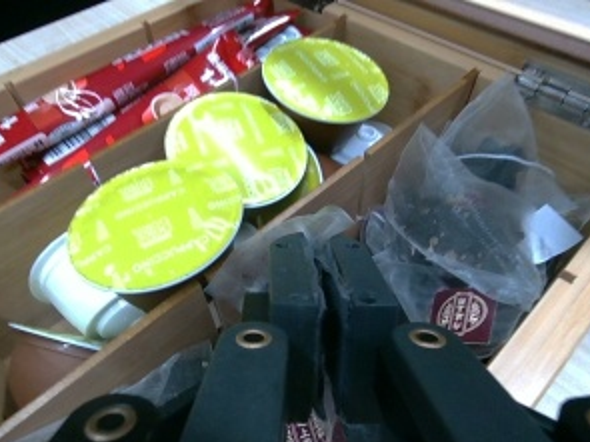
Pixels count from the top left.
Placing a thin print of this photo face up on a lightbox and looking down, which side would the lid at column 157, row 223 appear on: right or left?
Left
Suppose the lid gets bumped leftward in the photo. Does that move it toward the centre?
No
